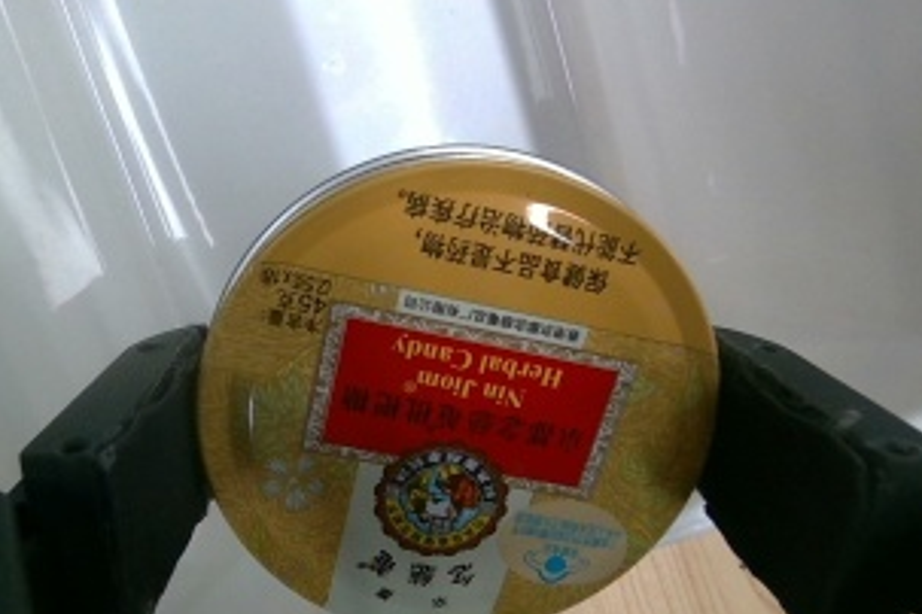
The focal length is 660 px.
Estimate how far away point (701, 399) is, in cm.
7.7
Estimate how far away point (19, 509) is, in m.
0.066
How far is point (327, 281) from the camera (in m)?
0.071
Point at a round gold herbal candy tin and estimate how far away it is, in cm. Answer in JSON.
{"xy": [461, 378], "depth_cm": 7.4}
